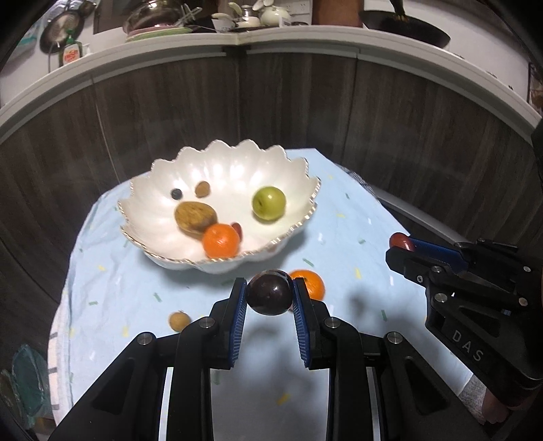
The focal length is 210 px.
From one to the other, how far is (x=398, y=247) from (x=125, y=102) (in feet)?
1.879

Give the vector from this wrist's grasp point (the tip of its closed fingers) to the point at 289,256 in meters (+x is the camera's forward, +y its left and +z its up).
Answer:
(0.134, -0.027, 0.001)

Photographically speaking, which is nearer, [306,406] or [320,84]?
[306,406]

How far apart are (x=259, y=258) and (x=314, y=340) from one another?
14.8cm

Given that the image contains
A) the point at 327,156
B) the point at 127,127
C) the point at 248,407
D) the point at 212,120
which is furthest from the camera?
the point at 212,120

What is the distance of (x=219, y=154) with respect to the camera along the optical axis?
1.209ft

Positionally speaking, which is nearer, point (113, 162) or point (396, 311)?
point (396, 311)

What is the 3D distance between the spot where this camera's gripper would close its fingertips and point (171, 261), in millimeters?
104

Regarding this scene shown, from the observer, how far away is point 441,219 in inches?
14.87

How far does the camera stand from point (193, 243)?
26.8 centimetres

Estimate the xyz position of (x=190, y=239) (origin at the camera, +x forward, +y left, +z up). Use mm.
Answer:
(274, 107, -14)

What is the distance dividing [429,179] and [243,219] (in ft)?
1.364

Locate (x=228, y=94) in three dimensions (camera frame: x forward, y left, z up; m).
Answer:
(0.555, 0.128, 0.432)

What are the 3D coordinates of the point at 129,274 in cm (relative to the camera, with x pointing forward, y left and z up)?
(23.1, 18.7, -6.0)

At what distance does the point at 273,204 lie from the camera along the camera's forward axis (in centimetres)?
27.7

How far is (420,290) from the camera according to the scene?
8.35 inches

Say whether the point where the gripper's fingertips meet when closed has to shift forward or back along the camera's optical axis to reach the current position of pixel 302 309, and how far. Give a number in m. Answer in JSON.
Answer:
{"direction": "back", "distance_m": 0.045}

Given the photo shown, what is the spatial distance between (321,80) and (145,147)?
0.477 metres

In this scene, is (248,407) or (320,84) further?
(320,84)

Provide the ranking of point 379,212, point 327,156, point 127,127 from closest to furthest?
point 379,212
point 127,127
point 327,156

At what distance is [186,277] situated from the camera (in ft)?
0.778

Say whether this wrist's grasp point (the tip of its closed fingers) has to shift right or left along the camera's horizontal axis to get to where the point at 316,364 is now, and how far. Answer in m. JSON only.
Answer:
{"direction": "right", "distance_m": 0.017}

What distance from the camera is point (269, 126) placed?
0.587m

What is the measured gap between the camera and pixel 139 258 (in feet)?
0.821

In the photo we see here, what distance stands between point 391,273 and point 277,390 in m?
0.199

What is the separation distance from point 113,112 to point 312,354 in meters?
0.558

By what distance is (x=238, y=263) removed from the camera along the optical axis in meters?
0.201
